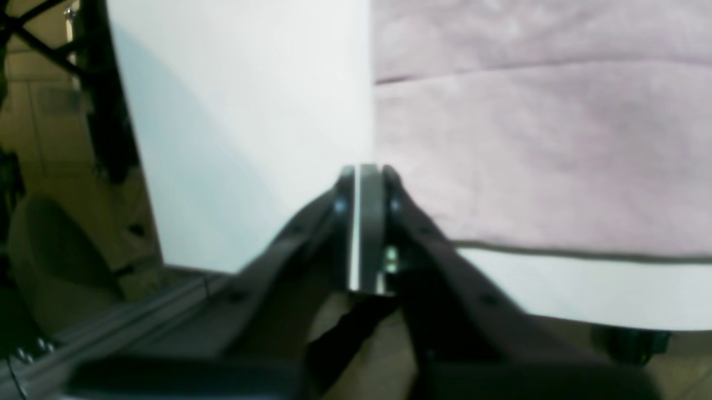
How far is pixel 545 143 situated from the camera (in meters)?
0.137

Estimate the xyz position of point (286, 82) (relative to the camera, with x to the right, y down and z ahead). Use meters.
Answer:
(-0.047, -0.075, 0.186)

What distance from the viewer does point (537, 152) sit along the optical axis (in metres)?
0.139

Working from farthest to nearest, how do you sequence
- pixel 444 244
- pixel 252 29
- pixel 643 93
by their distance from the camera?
pixel 252 29 > pixel 643 93 > pixel 444 244

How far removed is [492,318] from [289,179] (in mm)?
162

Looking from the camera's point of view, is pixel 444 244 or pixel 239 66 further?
pixel 239 66

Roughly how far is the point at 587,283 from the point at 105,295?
1210 millimetres

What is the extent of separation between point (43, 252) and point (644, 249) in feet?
4.744

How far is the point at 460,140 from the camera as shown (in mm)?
152

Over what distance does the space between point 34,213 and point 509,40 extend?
1.487m

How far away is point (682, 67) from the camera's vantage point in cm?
11.4

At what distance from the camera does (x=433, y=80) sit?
0.152 m

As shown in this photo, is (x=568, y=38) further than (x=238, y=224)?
No

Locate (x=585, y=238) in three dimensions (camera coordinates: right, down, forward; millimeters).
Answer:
(102, 16, 137)

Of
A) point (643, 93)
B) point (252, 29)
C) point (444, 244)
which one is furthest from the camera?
point (252, 29)

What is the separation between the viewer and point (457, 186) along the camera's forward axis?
0.156 metres

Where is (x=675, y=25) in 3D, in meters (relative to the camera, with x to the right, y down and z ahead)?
(0.120, -0.068, 0.112)

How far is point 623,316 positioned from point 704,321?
0.091 feet

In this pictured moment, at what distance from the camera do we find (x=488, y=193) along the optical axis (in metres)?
0.150

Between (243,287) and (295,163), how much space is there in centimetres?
13.7

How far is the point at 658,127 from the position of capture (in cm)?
12.0

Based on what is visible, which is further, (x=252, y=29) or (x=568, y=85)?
(x=252, y=29)

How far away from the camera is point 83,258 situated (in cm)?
97.0
